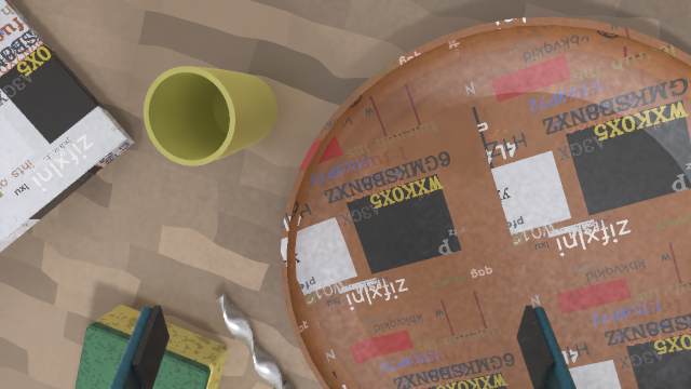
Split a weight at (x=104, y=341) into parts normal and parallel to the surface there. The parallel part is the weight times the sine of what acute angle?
0°
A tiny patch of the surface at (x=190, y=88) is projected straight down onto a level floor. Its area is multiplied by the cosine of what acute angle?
88°
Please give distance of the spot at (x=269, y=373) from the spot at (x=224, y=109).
12 centimetres
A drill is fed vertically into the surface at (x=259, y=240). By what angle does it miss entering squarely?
0°
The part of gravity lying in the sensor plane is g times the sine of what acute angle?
16°
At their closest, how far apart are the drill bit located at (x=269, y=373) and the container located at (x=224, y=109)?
7 centimetres
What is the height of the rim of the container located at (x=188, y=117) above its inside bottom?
5 centimetres
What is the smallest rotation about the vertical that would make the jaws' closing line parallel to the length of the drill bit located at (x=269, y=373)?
57°
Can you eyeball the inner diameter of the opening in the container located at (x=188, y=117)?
3 centimetres
